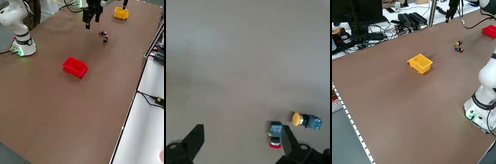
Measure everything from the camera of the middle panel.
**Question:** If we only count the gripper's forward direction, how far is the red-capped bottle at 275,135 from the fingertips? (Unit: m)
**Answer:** 0.237 metres

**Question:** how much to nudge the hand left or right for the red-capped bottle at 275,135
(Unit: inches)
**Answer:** right: 3.1 inches

